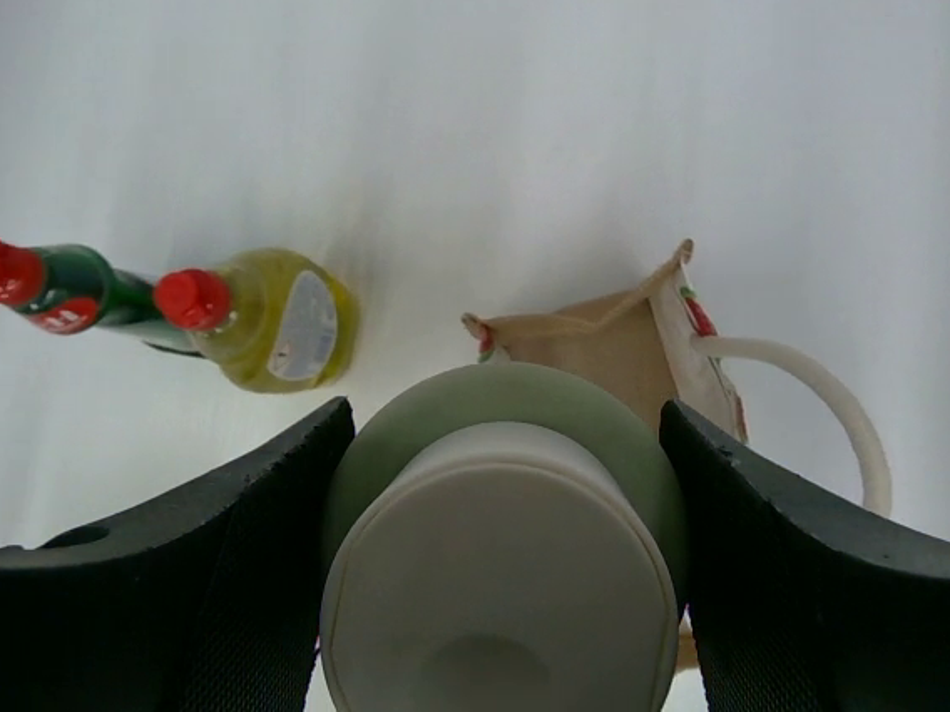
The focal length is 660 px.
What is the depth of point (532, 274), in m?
0.507
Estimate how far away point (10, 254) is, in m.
0.319
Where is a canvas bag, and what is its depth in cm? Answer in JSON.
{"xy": [644, 343], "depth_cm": 49.6}
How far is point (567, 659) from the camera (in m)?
0.083
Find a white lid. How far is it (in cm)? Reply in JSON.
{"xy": [499, 582], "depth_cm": 8.3}
